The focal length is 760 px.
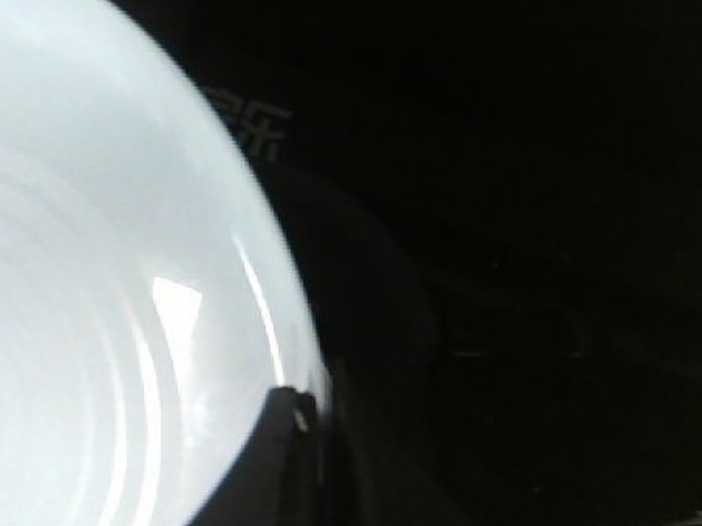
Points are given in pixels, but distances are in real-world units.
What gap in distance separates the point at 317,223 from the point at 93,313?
8.1 centimetres

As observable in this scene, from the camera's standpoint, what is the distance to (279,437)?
0.313ft

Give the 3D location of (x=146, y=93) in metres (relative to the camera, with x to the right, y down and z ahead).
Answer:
(-0.034, -0.028, 0.125)

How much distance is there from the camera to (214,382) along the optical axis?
0.13m

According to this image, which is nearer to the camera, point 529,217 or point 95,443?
point 95,443

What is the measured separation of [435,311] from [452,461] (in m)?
0.04

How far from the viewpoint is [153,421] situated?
0.14 meters

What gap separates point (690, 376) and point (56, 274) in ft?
0.47

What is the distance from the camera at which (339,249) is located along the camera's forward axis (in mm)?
202

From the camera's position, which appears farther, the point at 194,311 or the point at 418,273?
the point at 418,273

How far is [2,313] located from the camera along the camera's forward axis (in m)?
0.14

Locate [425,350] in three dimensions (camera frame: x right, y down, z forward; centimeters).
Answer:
(1.9, 2.2, 19.6)

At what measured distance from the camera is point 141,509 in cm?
13.6

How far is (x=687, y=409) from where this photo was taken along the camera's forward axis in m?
0.18

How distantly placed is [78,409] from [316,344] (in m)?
0.05

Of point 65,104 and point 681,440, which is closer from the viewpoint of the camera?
point 65,104

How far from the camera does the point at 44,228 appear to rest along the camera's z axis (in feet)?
0.45

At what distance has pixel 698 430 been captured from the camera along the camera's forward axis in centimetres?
18.3

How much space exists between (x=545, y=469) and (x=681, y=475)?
0.097ft

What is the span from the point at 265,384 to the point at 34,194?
55 mm

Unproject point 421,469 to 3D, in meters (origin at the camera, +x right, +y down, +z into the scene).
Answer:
(0.008, 0.024, 0.089)
